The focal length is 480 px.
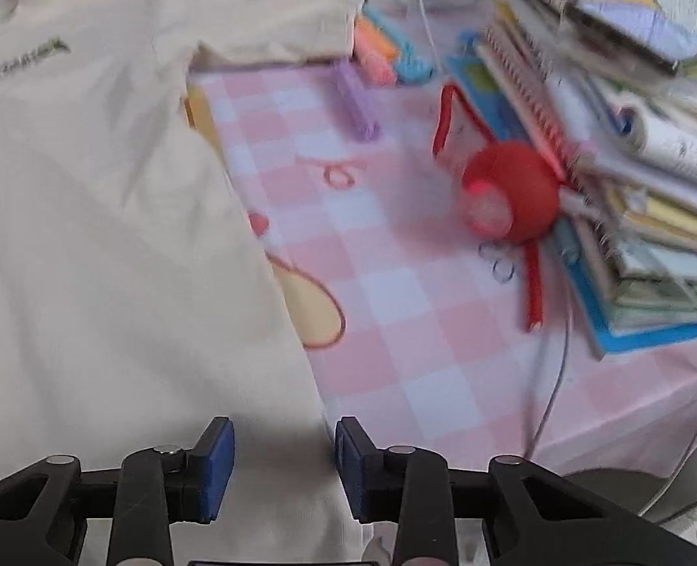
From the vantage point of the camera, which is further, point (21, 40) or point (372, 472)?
point (21, 40)

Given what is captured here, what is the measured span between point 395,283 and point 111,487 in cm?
15.7

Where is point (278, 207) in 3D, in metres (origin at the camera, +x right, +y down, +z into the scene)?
(-0.034, -0.037, 0.237)

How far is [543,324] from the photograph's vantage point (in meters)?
0.210

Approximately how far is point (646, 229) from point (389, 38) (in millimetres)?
246

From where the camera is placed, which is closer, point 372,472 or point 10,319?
point 372,472

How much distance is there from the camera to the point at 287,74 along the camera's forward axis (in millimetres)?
316

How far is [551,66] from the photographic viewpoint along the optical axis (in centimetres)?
24.4

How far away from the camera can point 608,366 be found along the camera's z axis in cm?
20.0

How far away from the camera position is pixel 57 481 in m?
0.070

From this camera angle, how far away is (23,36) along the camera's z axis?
0.361 m

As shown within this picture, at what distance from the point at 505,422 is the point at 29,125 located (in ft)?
1.095

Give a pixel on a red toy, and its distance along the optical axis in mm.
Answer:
(510, 198), 207 mm

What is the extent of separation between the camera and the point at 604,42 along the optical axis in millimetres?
228

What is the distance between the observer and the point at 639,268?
18.8 cm

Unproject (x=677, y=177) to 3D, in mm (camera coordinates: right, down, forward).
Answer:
(158, -51, 190)

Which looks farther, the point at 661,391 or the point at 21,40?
the point at 21,40

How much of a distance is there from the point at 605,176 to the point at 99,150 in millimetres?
268
